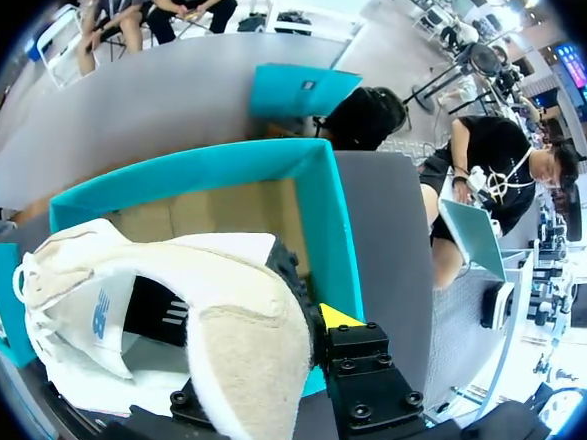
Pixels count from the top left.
When you look at this photo, can you tell me which of the two, the spot at pixel column 430, row 317 or the box at column 328, row 223, is positioned farther away from the camera that took it? Reply in plain English.
=> The spot at pixel column 430, row 317 sits farther back.
What's the z-distance of the spot at pixel column 310, row 226 from the camera (metres)? Round it. Reply in plain English.
=> It's roughly 0.32 m from the lens.
Distance of the spot at pixel column 424, row 76 from the lens (metres)? Round it. Reply in plain English.
=> I'd say 1.80 m.
What's the distance to the spot at pixel column 181, row 156 from the camera position (metres)? Round it. Reply in plain English.
=> That's 0.19 m.
